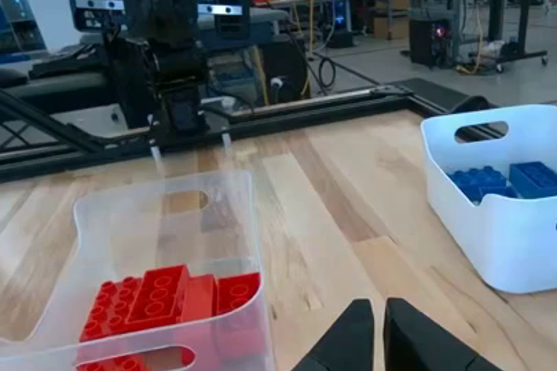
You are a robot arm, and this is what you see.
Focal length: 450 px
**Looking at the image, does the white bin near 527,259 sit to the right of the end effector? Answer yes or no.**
yes

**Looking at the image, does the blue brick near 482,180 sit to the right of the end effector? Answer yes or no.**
yes

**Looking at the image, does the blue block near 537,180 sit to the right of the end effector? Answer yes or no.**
yes

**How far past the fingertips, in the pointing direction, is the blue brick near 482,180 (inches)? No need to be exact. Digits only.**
13

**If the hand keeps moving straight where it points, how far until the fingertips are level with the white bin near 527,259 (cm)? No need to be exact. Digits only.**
19

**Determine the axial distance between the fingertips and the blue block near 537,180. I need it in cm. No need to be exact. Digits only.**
32

